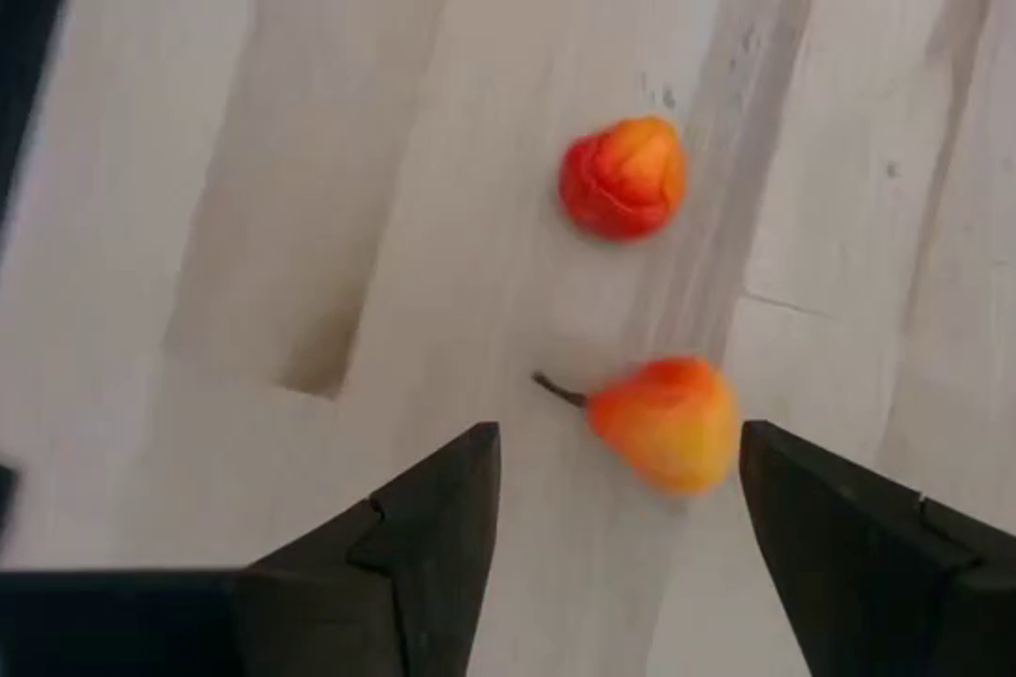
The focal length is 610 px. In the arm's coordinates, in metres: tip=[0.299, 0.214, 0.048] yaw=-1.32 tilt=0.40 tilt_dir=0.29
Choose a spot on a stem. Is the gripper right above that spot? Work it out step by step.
Stem: at (576, 397)
Where the gripper would land: (606, 428)
Offset right in the image ≈ -0.007 m
Offset up in the image ≈ 0.006 m
Image right, in the arm's axes = (cos(yaw), sin(yaw)) = (cos(-1.32), sin(-1.32)) = (0.248, -0.969)
Image up, in the arm's axes = (-sin(yaw), cos(yaw)) = (0.969, 0.248)
Move = offset right · image right + offset up · image up = -0.007 · (0.248, -0.969) + 0.006 · (0.969, 0.248) = (0.004, 0.008) m
New position = tip + move = (0.299, 0.214) + (0.004, 0.008) = (0.303, 0.222) m
Distance to move = √(0.004² + 0.008²) = 0.009 m
Lined up (within 0.02 m)? 0.009 < 0.02, so yes
